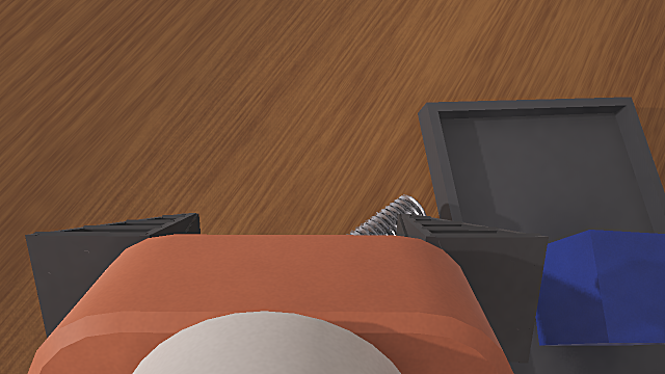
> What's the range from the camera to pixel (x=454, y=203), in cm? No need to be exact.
Maybe 26cm.
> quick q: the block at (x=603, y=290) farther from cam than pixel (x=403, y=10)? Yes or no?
No
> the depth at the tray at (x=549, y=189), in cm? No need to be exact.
29cm.
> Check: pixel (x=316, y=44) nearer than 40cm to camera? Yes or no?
Yes
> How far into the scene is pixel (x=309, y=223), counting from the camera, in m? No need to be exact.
It's roughly 0.26m from the lens.
